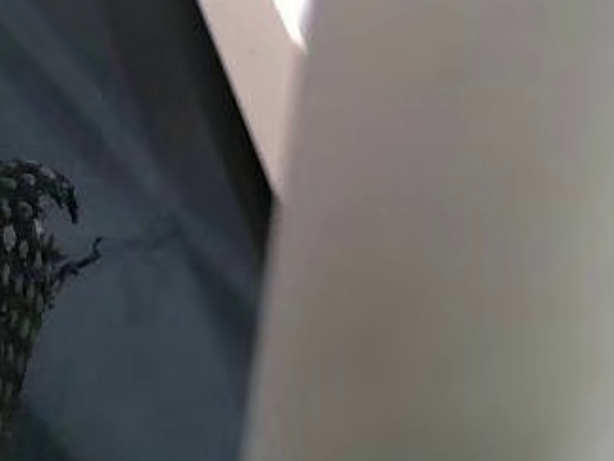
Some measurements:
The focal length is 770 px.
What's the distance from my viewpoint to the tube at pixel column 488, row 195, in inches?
1.9 inches
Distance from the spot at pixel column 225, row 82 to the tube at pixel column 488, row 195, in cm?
24.6 centimeters
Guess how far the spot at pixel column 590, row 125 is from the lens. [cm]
4.5 centimeters
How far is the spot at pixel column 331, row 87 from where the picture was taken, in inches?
2.1 inches
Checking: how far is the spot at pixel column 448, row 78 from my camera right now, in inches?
1.8 inches
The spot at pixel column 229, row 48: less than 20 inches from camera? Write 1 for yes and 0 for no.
1
